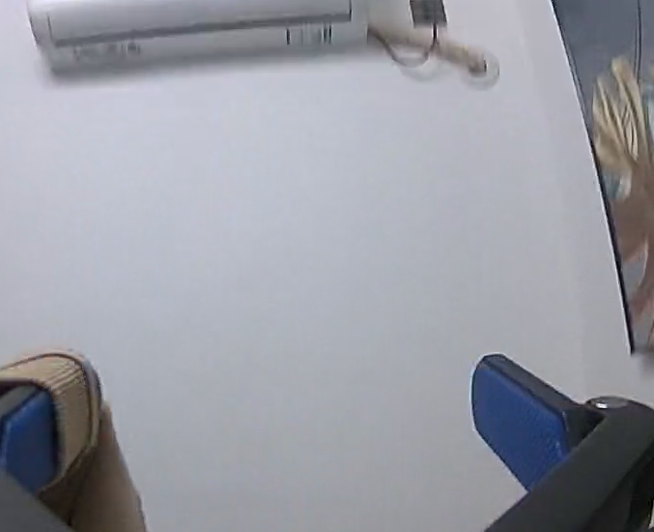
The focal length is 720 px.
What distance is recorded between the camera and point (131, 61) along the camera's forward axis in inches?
65.73

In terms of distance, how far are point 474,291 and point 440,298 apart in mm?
79

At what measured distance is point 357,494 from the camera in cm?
146.0

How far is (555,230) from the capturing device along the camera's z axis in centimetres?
161.4

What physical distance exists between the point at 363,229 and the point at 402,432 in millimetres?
455

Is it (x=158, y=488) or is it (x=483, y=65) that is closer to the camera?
(x=158, y=488)

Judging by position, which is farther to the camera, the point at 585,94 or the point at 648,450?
the point at 585,94

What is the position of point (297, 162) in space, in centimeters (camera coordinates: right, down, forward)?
(-6.8, -23.7, 163.2)

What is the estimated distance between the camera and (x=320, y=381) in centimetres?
151.7

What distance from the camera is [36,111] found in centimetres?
163.2

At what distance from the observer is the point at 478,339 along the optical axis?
5.084 feet

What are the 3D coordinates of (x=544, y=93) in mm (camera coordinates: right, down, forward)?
(530, -408, 1648)

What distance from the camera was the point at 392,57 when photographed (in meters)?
1.71

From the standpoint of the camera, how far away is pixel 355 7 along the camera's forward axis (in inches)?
63.44

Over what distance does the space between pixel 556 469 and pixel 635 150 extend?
3.998ft

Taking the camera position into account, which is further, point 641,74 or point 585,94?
point 585,94

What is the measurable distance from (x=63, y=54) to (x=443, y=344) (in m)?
1.13

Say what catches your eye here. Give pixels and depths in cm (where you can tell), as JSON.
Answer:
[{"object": "air conditioner", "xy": [201, 3], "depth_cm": 154.1}, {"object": "tan garment", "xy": [85, 448]}]
